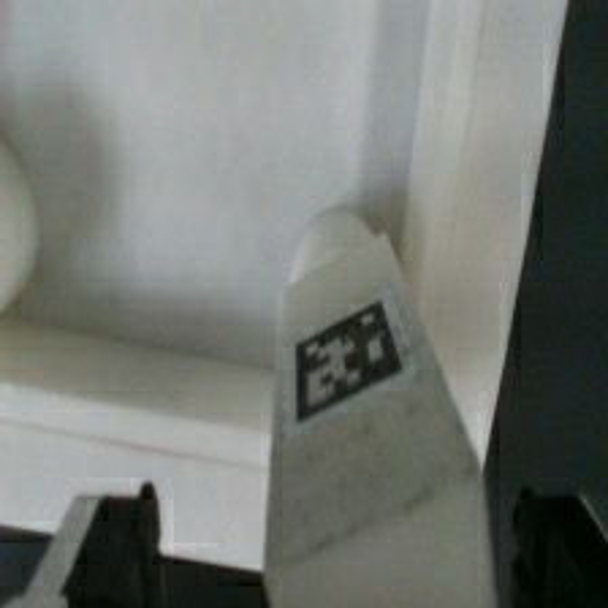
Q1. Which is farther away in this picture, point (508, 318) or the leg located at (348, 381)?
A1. point (508, 318)

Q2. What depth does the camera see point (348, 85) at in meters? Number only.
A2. 0.134

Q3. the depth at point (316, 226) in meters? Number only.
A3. 0.137

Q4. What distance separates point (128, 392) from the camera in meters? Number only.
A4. 0.128

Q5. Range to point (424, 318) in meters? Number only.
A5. 0.122

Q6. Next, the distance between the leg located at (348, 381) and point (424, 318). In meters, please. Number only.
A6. 0.049

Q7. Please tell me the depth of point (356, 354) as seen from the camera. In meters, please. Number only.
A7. 0.085

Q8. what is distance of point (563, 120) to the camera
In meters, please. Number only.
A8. 0.139

